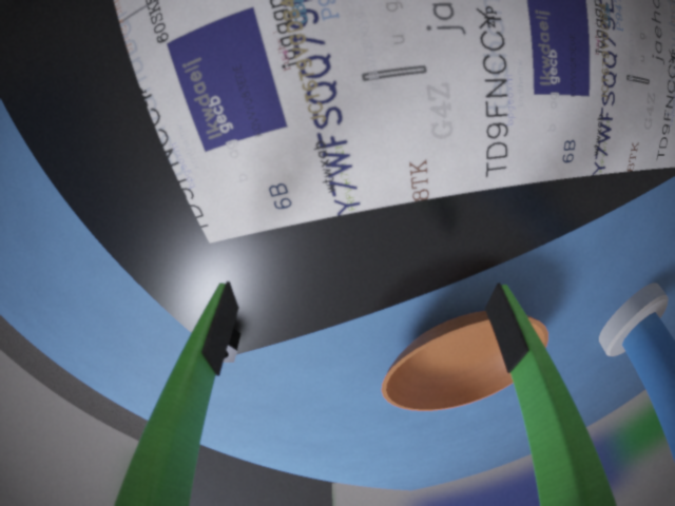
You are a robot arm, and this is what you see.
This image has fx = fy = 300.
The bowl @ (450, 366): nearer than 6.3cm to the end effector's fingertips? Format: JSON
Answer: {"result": false}
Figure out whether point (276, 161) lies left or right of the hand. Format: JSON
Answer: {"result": "left"}
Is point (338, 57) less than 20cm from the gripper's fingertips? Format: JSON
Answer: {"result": true}
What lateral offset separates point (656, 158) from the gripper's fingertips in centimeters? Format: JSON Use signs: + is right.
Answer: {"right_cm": 18.0}
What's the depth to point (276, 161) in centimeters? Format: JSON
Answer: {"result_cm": 10.8}
